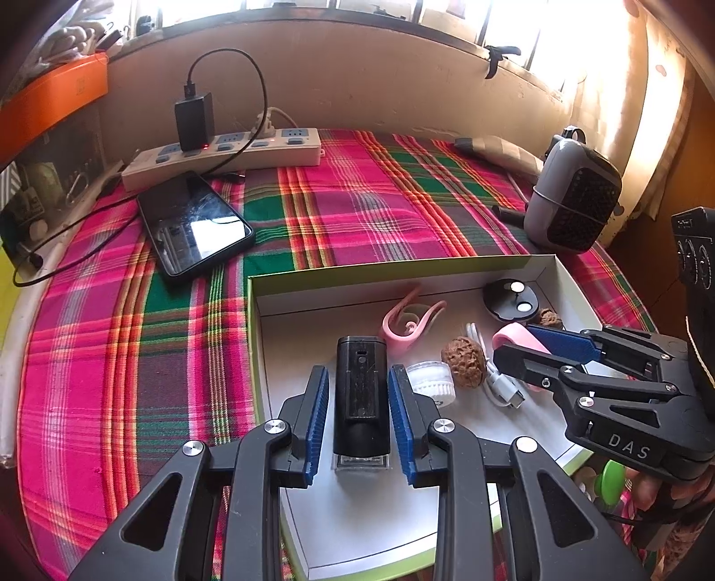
**Question:** what's the gap in depth from the power strip at 223,153 to the point at 381,158
(in centimetres) Roughly is fine. Digits only.
**Answer:** 8

**Question:** what's the gap in depth from the point at 303,414 to the phone at 196,225
(in centimetres) Roughly is fine. Digits only.
**Answer:** 10

**Question:** what's the gap in depth from the point at 363,376 to the point at 570,317
(in centimetres) Roughly is fine. Digits only.
**Answer:** 6

**Question:** what's the gap in depth from the point at 249,381 to the point at 537,246
(in centimetres) Roughly is fine. Digits only.
**Answer:** 13

**Question:** what is distance of the point at 401,537 to the camera
(in centimetres) Roughly is fine. Digits only.
**Answer:** 9

**Question:** how far is it the point at 570,317 to the phone at 196,225
(in centimetres) Roughly is fine. Digits only.
**Answer:** 32

